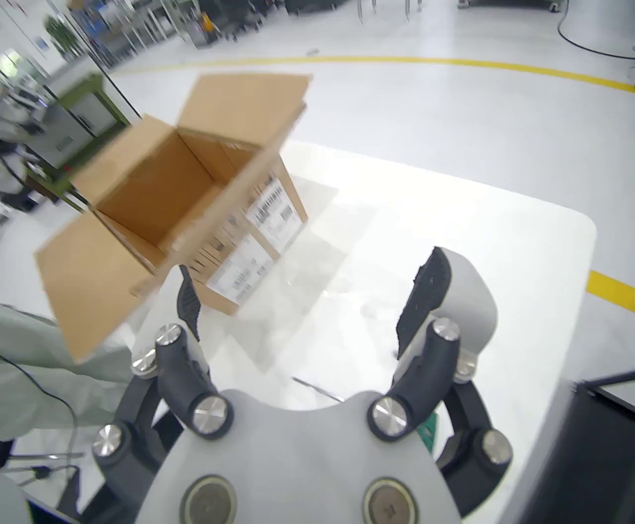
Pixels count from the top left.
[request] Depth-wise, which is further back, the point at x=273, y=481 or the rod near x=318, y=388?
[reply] the rod near x=318, y=388
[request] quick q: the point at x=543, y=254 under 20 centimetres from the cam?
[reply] no
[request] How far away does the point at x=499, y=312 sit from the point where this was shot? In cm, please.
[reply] ~30 centimetres
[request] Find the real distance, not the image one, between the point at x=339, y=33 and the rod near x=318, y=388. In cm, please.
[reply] ~326 centimetres
